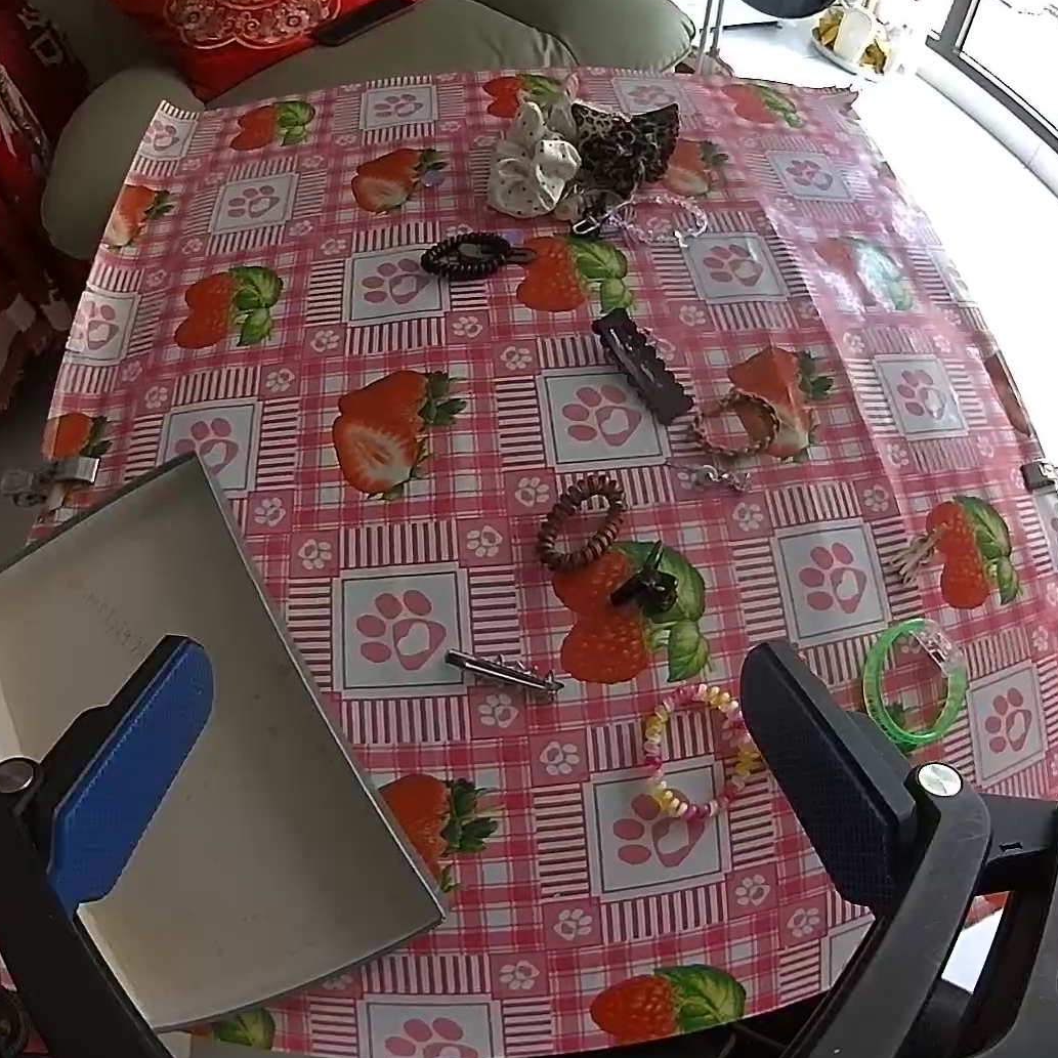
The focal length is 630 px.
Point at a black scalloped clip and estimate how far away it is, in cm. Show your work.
Pixel: (622, 335)
Endpoints: (605, 314), (679, 416)
Size in the image = √((679 − 605)² + (416 − 314)²) = 126 px
True size ≈ 8.0 cm
Distance from the camera = focal length × true size ÷ size in the image = 630 × 8.0 ÷ 126 = 40.0 cm
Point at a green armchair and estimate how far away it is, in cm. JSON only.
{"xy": [468, 22], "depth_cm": 78.9}
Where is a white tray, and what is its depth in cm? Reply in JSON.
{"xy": [269, 877], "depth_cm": 26.8}
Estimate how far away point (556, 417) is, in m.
0.387
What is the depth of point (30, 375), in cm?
106.8
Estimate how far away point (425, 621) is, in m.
0.334
